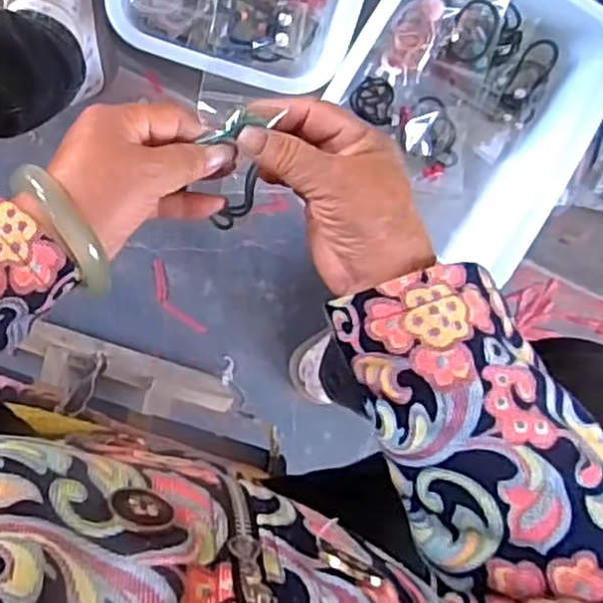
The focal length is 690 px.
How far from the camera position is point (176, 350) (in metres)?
0.829

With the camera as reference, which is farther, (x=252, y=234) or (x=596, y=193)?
(x=252, y=234)

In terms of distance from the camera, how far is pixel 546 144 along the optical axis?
665mm

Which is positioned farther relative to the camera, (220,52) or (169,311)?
(169,311)

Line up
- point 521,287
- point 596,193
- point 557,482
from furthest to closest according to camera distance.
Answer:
1. point 521,287
2. point 596,193
3. point 557,482

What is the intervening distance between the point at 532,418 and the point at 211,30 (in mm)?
388

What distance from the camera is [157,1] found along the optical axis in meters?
0.543

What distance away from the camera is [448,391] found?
36.0 centimetres

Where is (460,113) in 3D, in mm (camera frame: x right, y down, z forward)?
(147, -180, 677)

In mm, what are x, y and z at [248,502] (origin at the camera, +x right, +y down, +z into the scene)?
(-23, 77, 292)

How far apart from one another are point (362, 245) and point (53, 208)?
6.03 inches

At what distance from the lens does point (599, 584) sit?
356 millimetres

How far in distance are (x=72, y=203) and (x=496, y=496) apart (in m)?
0.237

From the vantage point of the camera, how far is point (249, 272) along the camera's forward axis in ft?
2.793

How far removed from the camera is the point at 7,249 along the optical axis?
29.2 centimetres

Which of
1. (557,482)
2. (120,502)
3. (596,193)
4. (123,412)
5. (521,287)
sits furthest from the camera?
(521,287)

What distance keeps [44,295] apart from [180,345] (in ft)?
1.709

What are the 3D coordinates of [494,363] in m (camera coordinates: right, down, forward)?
(0.087, 0.026, 0.362)

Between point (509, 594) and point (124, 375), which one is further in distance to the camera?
point (124, 375)

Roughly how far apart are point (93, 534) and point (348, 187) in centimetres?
19.9

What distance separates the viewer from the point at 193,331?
83.0 cm

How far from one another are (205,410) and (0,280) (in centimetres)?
56.6

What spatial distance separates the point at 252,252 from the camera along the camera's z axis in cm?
84.9
